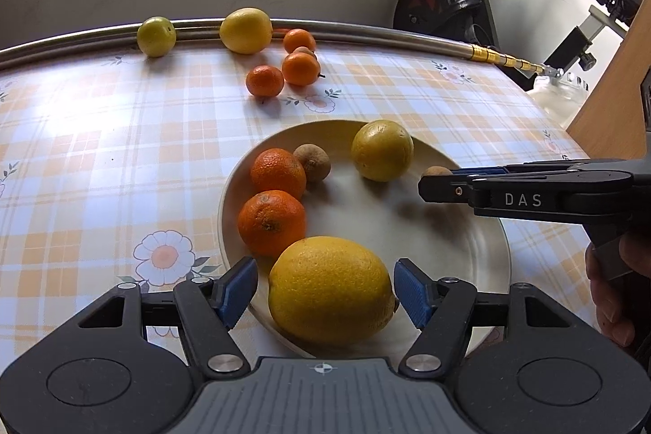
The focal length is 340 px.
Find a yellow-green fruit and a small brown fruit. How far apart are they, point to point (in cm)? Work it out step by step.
Yellow-green fruit: at (381, 150), depth ≈ 23.4 cm
Small brown fruit: at (313, 162), depth ≈ 23.3 cm
Offset across the image ≈ 4.9 cm
Depth offset = 23.4 - 23.3 = 0.1 cm
Distance = √(offset across the image² + depth offset²) = √(4.9² + 0.1²) = 4.9 cm
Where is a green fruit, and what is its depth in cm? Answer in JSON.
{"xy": [156, 35], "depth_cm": 31.1}
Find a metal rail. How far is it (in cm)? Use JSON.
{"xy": [376, 32], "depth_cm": 44.8}
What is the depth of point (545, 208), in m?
0.131
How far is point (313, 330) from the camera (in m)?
0.122
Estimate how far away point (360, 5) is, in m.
1.396
